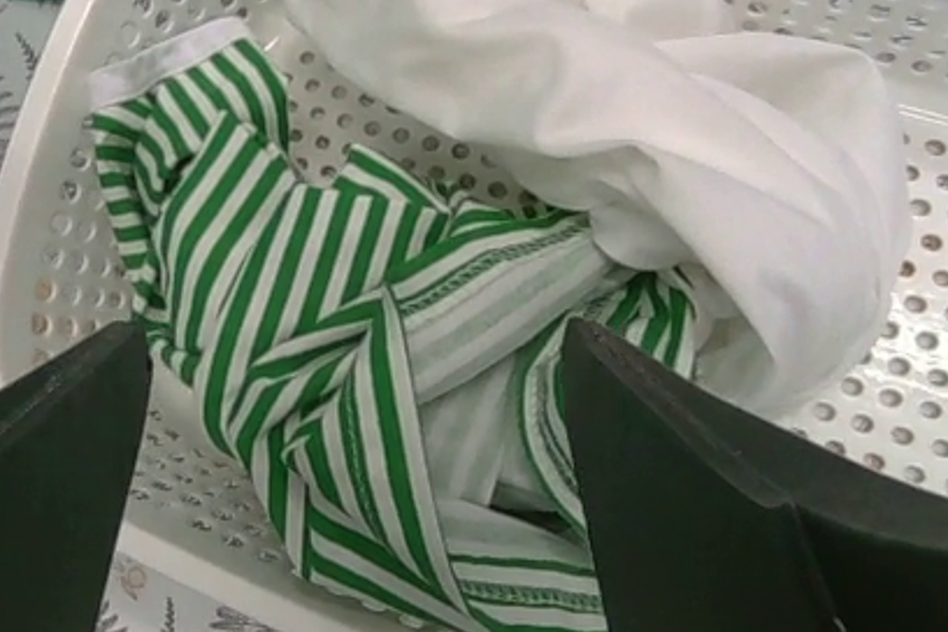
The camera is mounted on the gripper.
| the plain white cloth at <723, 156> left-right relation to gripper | right |
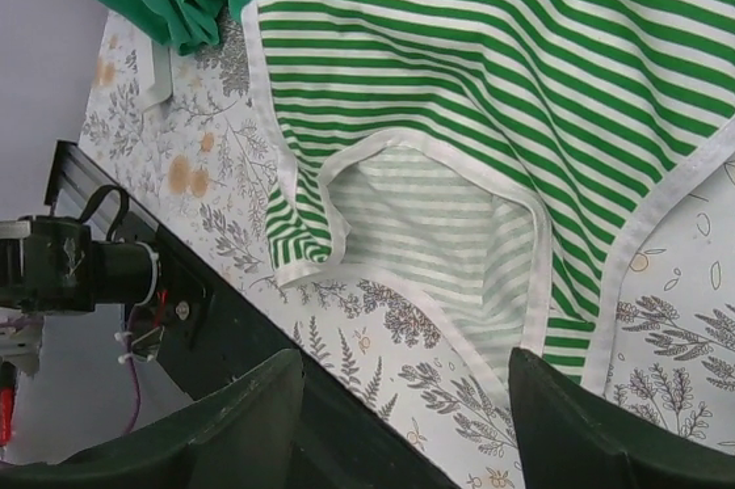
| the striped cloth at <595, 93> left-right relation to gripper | right |
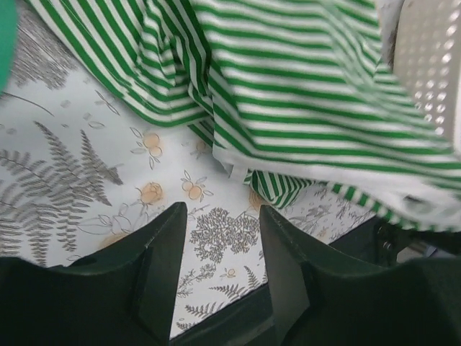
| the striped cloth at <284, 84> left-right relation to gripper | right |
